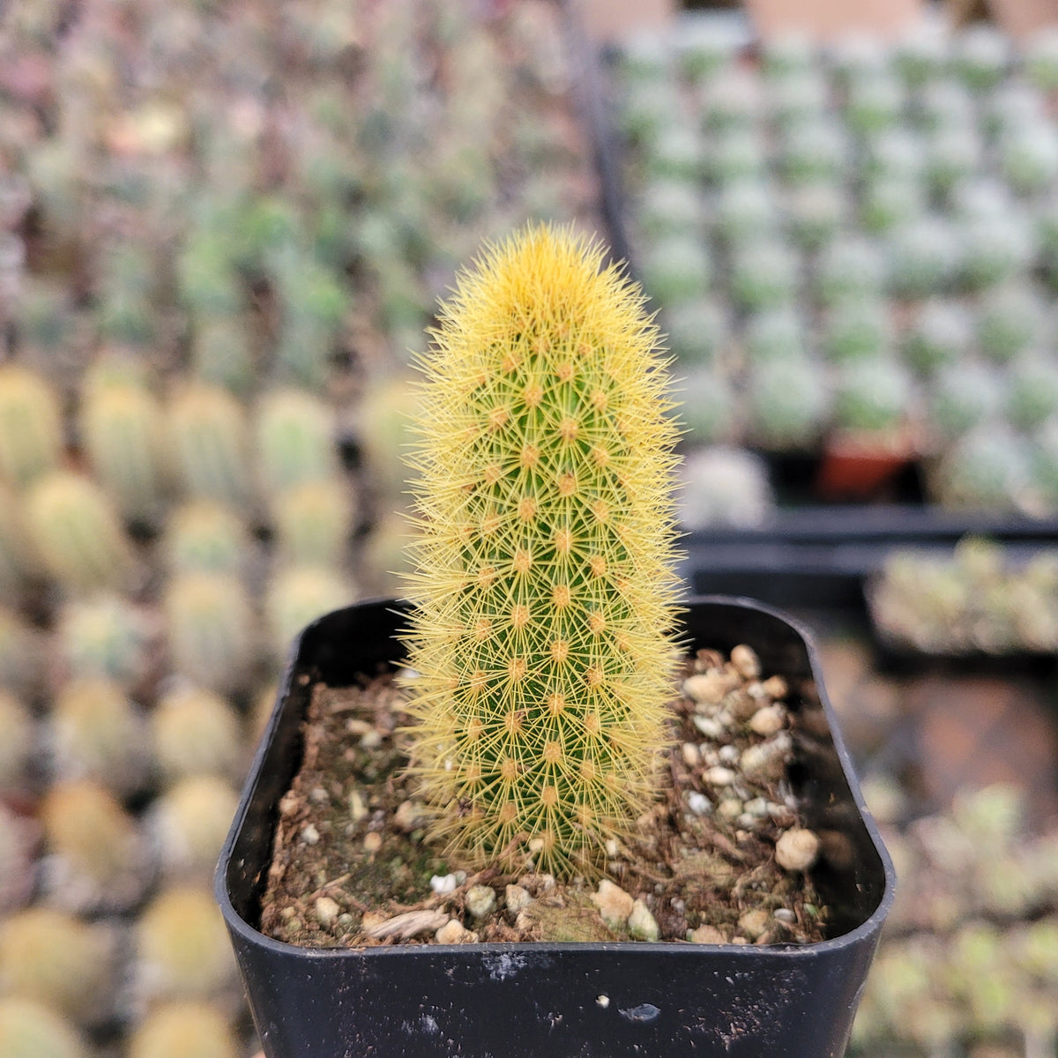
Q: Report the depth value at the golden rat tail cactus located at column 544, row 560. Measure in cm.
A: about 11.0 centimetres
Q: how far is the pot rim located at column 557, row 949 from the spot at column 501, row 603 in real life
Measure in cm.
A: about 3.1 centimetres
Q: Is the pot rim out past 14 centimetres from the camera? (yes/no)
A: no
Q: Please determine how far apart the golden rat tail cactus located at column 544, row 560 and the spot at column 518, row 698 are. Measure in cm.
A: about 1.5 centimetres
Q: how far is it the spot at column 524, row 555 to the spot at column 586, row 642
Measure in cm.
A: about 1.1 centimetres
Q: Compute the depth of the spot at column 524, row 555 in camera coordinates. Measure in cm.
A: about 10.9 centimetres
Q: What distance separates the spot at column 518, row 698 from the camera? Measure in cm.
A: about 11.5 centimetres
